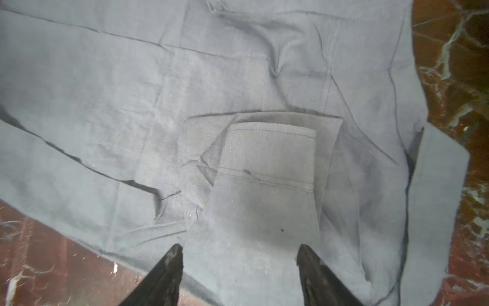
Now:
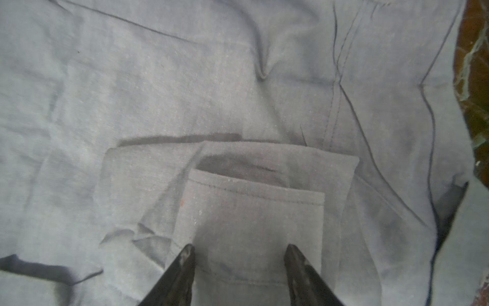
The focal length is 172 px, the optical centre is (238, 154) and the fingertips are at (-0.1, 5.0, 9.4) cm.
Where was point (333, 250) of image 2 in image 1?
[322, 177]
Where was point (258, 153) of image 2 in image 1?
[271, 117]
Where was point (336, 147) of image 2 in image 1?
[328, 115]
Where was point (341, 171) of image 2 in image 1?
[329, 128]
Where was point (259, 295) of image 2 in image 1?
[268, 189]
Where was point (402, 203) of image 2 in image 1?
[376, 147]
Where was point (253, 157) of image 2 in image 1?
[267, 119]
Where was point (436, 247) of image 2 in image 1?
[409, 181]
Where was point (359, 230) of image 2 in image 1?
[345, 169]
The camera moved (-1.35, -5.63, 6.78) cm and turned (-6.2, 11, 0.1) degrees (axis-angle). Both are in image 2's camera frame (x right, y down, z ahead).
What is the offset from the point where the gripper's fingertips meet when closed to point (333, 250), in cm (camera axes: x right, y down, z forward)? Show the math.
Match in image 1: (322, 177)
Lens distortion: small
With the camera's turn undone = (322, 177) rotated by (6.2, -11, -0.1) degrees = (284, 157)
Disparity in y = 157 − 250 = -93 px
Pixels from centre = 157 − 154 = 3 px
Depth = (focal length × move down − pixels from centre × move ahead) ÷ disparity = (172 × (-5.63) − 3 × 6.78) ÷ (-93) = (-968.36 − 20.34) ÷ (-93) = -988.7 ÷ (-93) = 10.6 cm
Right of the camera ≈ 5.9 cm
Down from the camera ≈ 5.6 cm
Offset = (right, down, depth) − fingertips = (5.9, 5.6, 10.6) − (-0.1, 5.0, 9.4) = (6.0, 0.6, 1.2) cm
Between the fingers? no
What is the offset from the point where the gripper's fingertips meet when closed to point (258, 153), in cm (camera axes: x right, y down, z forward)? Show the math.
Match in image 1: (271, 117)
Lens distortion: small
With the camera's turn undone = (271, 117) rotated by (6.2, -11, -0.1) degrees = (238, 98)
Disparity in y = 98 − 153 = -55 px
Pixels from centre = 98 − 154 = -56 px
Depth = (focal length × move down − pixels from centre × move ahead) ÷ disparity = (172 × (-5.63) − (-56) × 6.78) ÷ (-55) = (-968.36 − (-379.68)) ÷ (-55) = -588.68 ÷ (-55) = 10.7 cm
Right of the camera = (x − centre x) × depth ÷ focal length = (258 − 238) × 10.7 ÷ 172 = 1.2 cm
Down from the camera = (y − centre y) × depth ÷ focal length = (153 − 154) × 10.7 ÷ 172 = -0.1 cm
Offset = (right, down, depth) − fingertips = (1.2, -0.1, 10.7) − (-0.1, 5.0, 9.4) = (1.3, -5.1, 1.3) cm
Between the fingers? no
